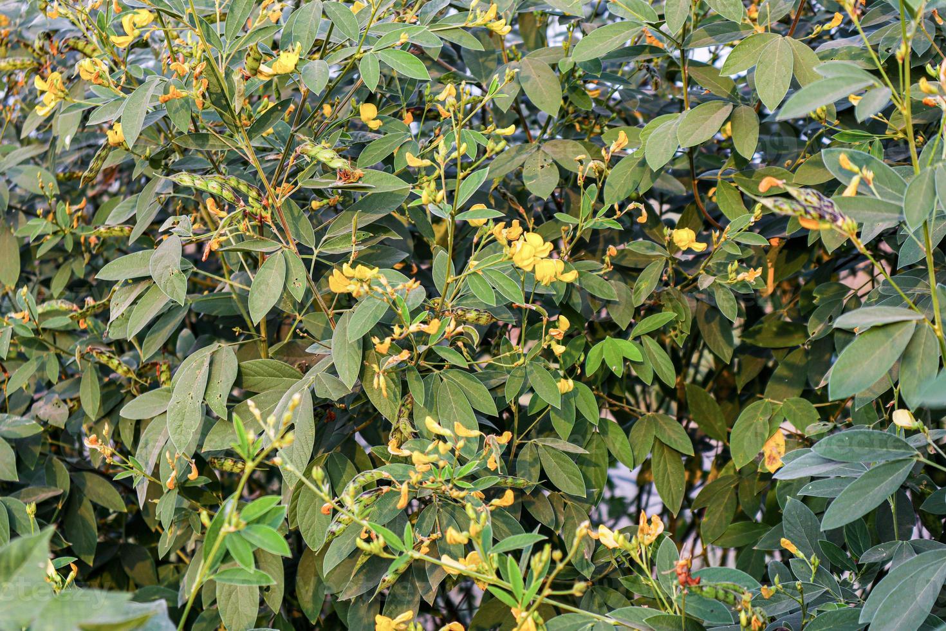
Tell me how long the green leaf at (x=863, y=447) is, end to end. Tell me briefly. Roughly 0.07 m at its longest.
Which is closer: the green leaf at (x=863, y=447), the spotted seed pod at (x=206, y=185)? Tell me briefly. the green leaf
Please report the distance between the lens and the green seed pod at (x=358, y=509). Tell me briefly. Around 0.76 m.
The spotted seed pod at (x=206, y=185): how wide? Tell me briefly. About 0.01 m, judging by the image.
